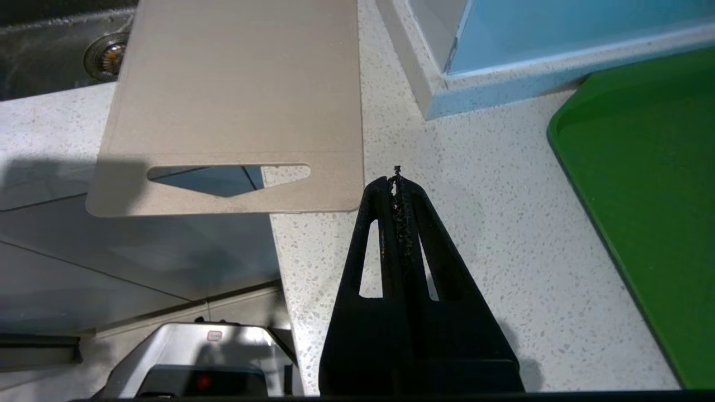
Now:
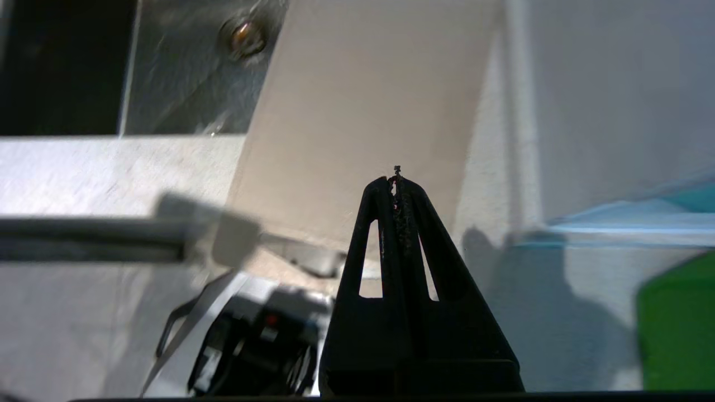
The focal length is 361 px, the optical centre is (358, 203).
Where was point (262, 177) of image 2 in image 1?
[143, 115]
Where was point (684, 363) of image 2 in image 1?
[609, 181]
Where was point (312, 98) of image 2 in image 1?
[189, 34]
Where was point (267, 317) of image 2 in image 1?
[199, 381]
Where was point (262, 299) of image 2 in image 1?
[189, 363]
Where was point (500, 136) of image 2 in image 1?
[385, 34]
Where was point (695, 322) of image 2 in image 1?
[602, 146]
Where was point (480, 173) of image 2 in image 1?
[376, 67]
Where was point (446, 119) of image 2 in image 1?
[331, 30]
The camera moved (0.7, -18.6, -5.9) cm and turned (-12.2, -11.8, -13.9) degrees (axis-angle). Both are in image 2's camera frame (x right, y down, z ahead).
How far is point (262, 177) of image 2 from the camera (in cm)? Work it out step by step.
In image 1: (143, 115)
Lens distortion: small
With the camera's turn undone = (143, 115) rotated by (12.2, 11.8, 13.9) degrees = (255, -1)
Disparity in y = -1 − 177 = -178 px
Pixels from centre = -1 − 203 = -204 px
Depth = (focal length × move down − pixels from centre × move ahead) / disparity = (361 × (-18.6) − (-204) × (-5.9)) / (-178) = (-6714.6 − 1203.6) / (-178) = -7918.2 / (-178) = 44.5 cm
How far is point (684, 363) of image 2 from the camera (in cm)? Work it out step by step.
In image 1: (609, 181)
Lens distortion: small
With the camera's turn undone = (609, 181) rotated by (12.2, 11.8, 13.9) degrees = (754, 176)
Disparity in y = 176 − 363 = -187 px
Pixels from centre = 176 − 203 = -27 px
Depth = (focal length × move down − pixels from centre × move ahead) / disparity = (361 × (-18.6) − (-27) × (-5.9)) / (-187) = (-6714.6 − 159.3) / (-187) = -6873.9 / (-187) = 36.8 cm
